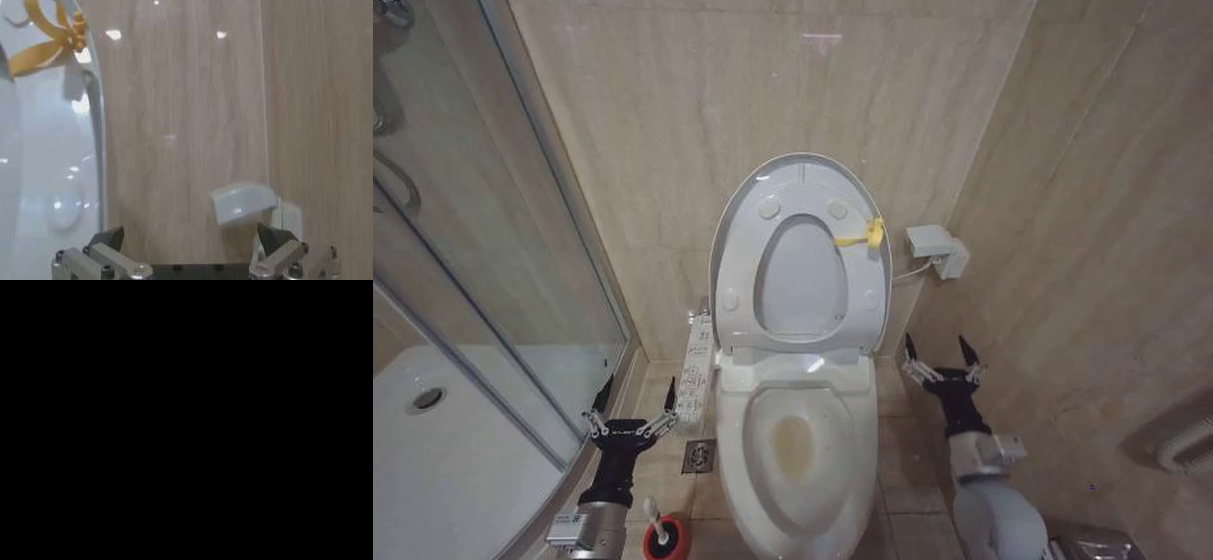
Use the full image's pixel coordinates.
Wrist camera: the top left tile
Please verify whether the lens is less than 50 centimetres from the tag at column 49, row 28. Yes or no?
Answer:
Yes
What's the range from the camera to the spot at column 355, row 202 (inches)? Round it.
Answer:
It's about 13 inches away.
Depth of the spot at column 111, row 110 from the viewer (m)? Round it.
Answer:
Maybe 0.56 metres.
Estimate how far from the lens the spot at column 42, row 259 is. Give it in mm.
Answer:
Its depth is about 250 millimetres.
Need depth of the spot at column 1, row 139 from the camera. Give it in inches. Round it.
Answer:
14 inches or so.
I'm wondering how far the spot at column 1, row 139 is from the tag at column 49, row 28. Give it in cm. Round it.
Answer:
Best guess: 14 centimetres.
